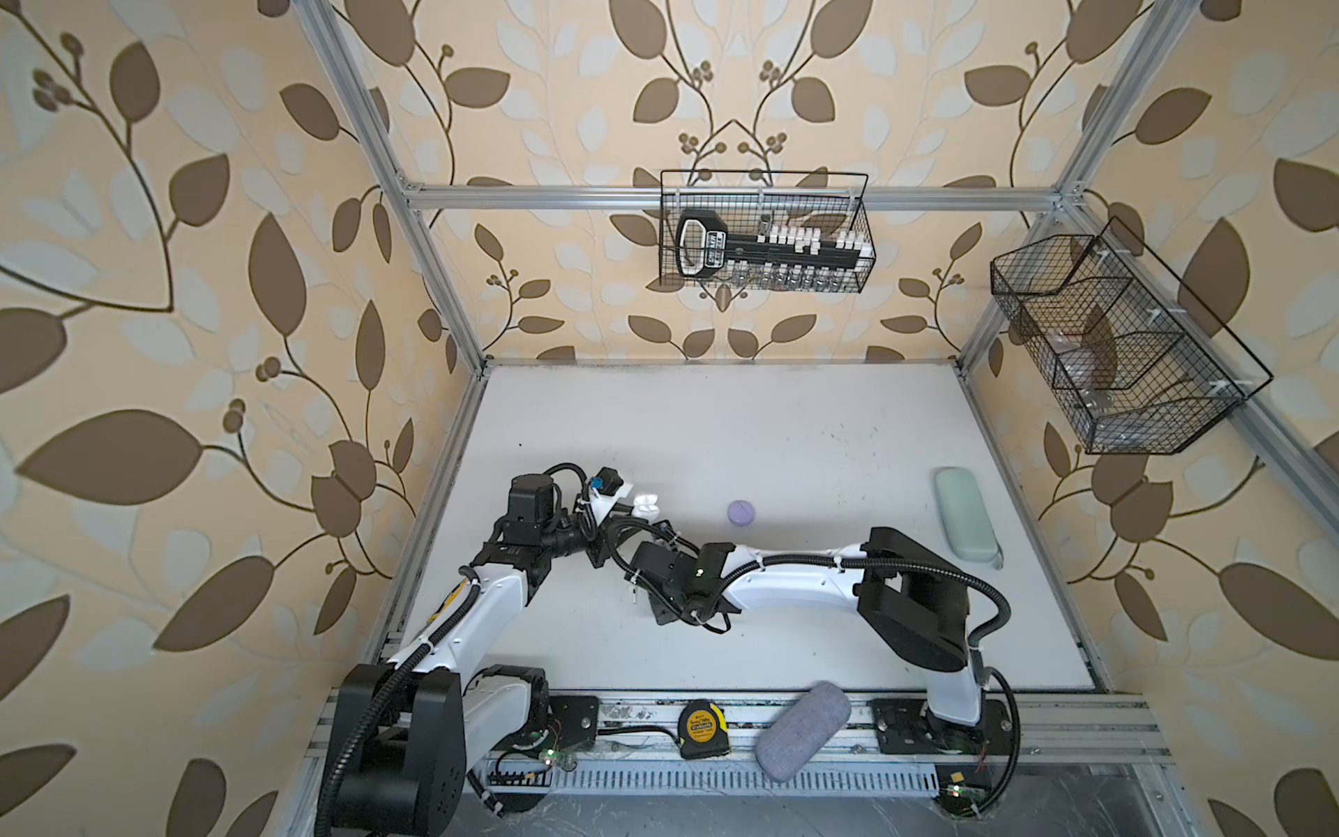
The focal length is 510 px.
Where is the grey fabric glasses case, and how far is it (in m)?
(805, 729), 0.715 m
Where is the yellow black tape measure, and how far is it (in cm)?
(703, 727), 72.4 cm
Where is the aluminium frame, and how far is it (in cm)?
(508, 727), 60.4 cm
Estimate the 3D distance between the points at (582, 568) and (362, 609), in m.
0.398
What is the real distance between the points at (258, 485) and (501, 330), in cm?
63.5
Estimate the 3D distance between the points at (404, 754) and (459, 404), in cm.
90.1
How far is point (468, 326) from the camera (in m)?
1.187
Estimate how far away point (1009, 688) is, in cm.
70.7
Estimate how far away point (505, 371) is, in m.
1.230
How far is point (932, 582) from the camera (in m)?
0.501
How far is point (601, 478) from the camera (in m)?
0.717
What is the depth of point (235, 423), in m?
0.623
